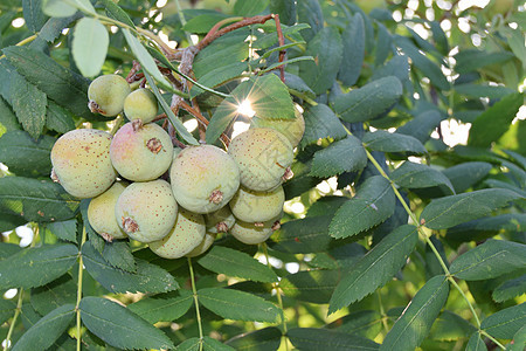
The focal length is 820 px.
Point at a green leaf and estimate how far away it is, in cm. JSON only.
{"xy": [464, 207], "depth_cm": 33.4}
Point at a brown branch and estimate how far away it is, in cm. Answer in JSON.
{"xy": [232, 28], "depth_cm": 34.0}
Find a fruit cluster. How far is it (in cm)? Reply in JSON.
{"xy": [173, 176], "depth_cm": 29.8}
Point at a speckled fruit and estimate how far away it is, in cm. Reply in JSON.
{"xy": [83, 163], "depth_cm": 30.2}
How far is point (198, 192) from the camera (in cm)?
29.3
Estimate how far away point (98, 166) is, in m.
0.303
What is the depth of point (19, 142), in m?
0.344
